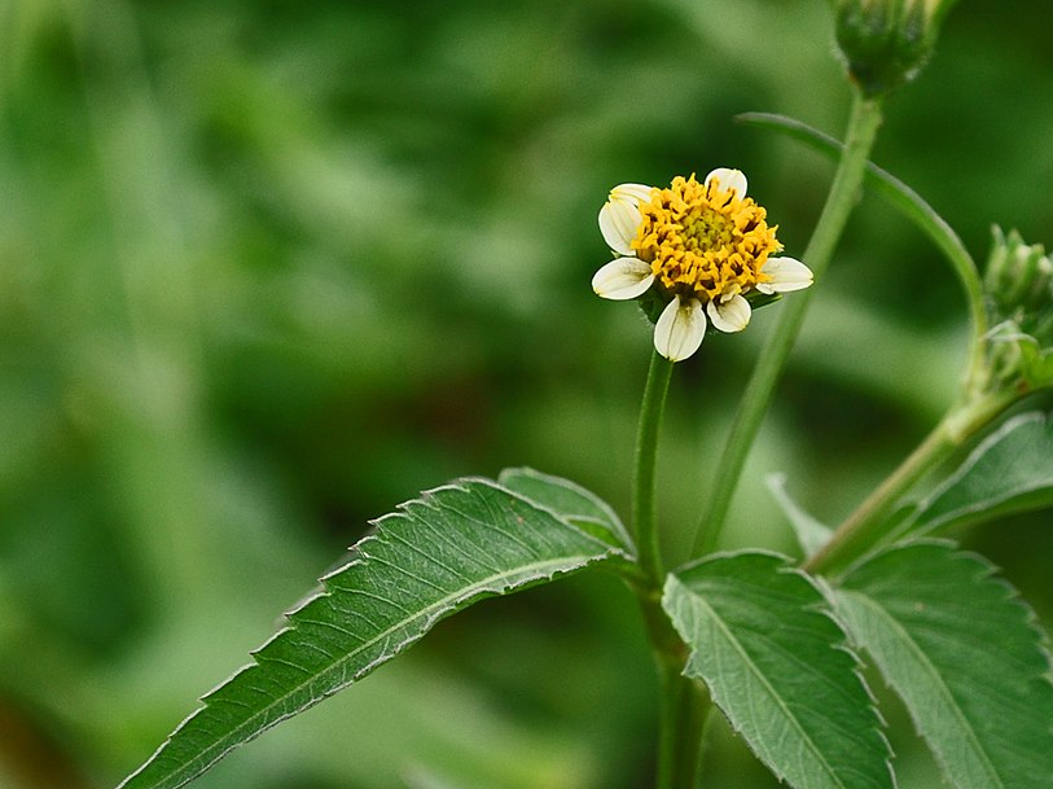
Tell me how far into the scene the slender stem branch at pixel [790, 316] sits, measured from the camera. Reply in plain English.
Answer:
The camera sees the slender stem branch at pixel [790, 316] at a depth of 0.161m.
Is the white and yellow flower at pixel [693, 255] nearer than 0.074m to the camera or not? Answer yes or no.
Answer:
No
Quick check: how far is the slender stem branch at pixel [790, 316] from the yellow disc floret at pixel [705, 239]? Reply in plain English.
Answer:
As the crow flies, the slender stem branch at pixel [790, 316] to the yellow disc floret at pixel [705, 239] is 0.013m.
Camera distance of the yellow disc floret at pixel [705, 239]? Reply in plain English.
Answer:
The range from the camera to the yellow disc floret at pixel [705, 239] is 0.149m.
Find the depth of the spot at [981, 752]. Reply in plain English.
Answer:
The spot at [981, 752] is at a depth of 0.147m.
How far are the spot at [371, 644] and the white and yellow flower at pixel [693, 255] from each other? Reply in plain English.
Answer:
distance from the spot at [371, 644] to the white and yellow flower at pixel [693, 255] is roughly 0.031m
Please tell me the depth of the spot at [942, 696] as seen from the camera. Reply in plain English.
Answer:
Seen from the camera, the spot at [942, 696] lies at a depth of 0.149m.
